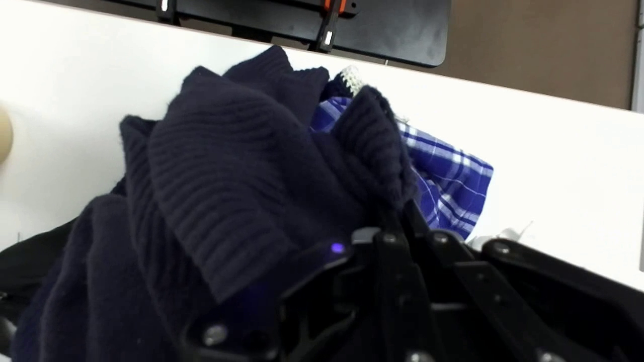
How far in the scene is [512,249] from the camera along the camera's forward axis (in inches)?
4.67

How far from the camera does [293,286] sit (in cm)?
10.1

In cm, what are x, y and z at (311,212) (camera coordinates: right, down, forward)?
(-0.6, 1.4, 16.6)

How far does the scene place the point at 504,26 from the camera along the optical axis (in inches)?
60.39

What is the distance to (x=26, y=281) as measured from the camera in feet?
1.14

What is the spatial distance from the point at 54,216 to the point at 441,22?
0.58 m

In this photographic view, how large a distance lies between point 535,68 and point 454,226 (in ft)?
4.85

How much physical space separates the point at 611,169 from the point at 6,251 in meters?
0.82

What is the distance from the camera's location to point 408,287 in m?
0.09

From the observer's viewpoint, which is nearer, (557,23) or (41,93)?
(41,93)

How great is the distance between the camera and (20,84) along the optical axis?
0.38m

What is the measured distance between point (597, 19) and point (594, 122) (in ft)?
4.85

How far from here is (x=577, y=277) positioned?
105mm

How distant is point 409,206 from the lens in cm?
15.7

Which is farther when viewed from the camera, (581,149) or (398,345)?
(581,149)

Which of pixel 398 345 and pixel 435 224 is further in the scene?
pixel 435 224

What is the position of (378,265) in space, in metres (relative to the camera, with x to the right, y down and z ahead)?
(0.016, 0.024, 0.106)
